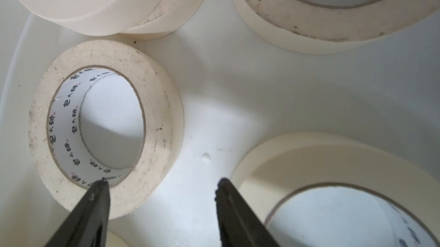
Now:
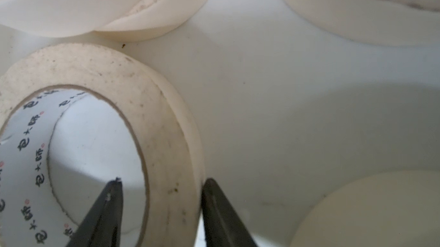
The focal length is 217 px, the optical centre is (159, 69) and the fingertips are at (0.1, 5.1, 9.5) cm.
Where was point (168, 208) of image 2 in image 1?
[156, 138]
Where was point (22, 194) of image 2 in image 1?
[65, 135]
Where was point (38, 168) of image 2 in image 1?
[73, 121]
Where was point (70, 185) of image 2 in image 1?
[94, 134]
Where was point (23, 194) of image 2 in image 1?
[65, 135]
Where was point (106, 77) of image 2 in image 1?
[123, 62]
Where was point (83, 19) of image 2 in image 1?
[113, 27]
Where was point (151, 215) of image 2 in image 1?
[146, 142]
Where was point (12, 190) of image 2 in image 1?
[59, 131]
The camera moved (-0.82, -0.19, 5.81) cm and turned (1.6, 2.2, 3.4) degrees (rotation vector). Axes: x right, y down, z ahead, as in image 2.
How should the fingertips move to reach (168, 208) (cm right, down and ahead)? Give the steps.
In image 1: (156, 138)
Lens distortion: small
With the camera's turn undone = (156, 138) rotated by (-1.6, -2.2, -3.4) degrees = (152, 145)
Disparity in y = 145 - 208 = -63 px
Pixels from centre = 145 - 69 = 76 px
Depth = (focal length × move down - pixels from centre × move ahead) / disparity = (217 × (-0.19) - 76 × 5.81) / (-63) = (-41.23 - 441.56) / (-63) = -482.79 / (-63) = 7.7 cm
Right of the camera ≈ 0.3 cm
Down from the camera ≈ 4.6 cm
From the fingertips = (right, down, depth) - fingertips = (0.3, 4.6, 7.7) - (0.1, 5.1, 9.5) = (0.2, -0.5, -1.8) cm
Between the fingers? maybe
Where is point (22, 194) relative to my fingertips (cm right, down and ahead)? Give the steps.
In image 1: (65, 135)
Lens distortion: small
With the camera's turn undone = (65, 135) rotated by (-1.6, -2.2, -3.4) degrees = (58, 149)
Disparity in y = 149 - 194 = -45 px
Pixels from centre = 149 - 69 = 80 px
Depth = (focal length × move down - pixels from centre × move ahead) / disparity = (217 × (-0.19) - 80 × 5.81) / (-45) = (-41.23 - 464.8) / (-45) = -506.03 / (-45) = 11.2 cm
Right of the camera ≈ -7.1 cm
Down from the camera ≈ 6.1 cm
From the fingertips = (right, down, depth) - fingertips = (-7.1, 6.1, 11.2) - (0.1, 5.1, 9.5) = (-7.2, 1.0, 1.7) cm
Between the fingers? no
